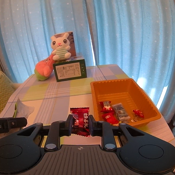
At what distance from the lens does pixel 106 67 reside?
0.805 metres

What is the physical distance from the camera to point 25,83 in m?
0.703

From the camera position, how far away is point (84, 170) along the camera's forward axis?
0.120 ft

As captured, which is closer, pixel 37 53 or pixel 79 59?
pixel 79 59

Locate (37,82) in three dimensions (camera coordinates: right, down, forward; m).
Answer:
(-0.379, -0.044, 0.701)

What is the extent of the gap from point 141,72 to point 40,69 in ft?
2.961

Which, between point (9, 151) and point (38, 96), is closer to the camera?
point (9, 151)

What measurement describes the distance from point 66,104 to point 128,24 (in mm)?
807

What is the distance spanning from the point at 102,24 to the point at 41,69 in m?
0.642

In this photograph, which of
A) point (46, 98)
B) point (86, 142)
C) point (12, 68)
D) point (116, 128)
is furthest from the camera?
point (12, 68)

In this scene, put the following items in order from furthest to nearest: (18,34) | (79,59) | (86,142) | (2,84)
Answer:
(2,84)
(18,34)
(79,59)
(86,142)

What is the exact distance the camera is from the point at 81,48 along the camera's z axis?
2.731 feet

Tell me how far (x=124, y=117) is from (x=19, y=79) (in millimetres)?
1502

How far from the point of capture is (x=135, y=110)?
34.9 centimetres

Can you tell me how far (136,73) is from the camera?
904mm

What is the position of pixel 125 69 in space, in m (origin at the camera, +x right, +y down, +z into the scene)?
(0.367, -0.172, 0.918)

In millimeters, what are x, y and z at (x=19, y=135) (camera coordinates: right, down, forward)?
(-50, 36, 56)

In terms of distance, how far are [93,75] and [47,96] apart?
1.097ft

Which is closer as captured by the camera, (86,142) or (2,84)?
(86,142)

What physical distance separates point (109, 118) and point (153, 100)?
921 mm

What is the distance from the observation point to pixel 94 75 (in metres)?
0.696

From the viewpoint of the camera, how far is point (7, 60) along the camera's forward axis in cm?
113.2

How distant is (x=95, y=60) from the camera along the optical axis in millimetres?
884
